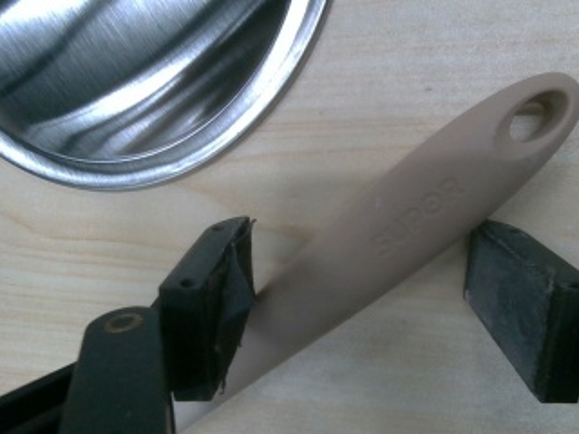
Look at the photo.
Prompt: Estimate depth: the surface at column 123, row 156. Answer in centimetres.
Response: I'd say 11.6 cm.

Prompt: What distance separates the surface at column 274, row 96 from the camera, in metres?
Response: Around 0.103 m.

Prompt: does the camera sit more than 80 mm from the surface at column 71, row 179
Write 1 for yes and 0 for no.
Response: 1

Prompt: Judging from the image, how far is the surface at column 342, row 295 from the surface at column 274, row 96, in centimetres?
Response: Around 5.4 cm.

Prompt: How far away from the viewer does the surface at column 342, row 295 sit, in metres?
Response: 0.096 m, roughly.

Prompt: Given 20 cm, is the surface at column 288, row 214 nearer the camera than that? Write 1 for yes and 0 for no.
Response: 1

